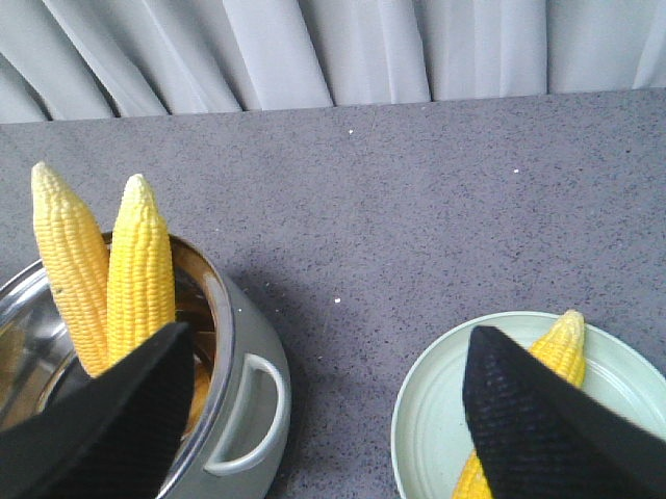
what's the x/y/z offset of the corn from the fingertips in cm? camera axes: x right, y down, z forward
(-18.2, -2.3, 24.1)

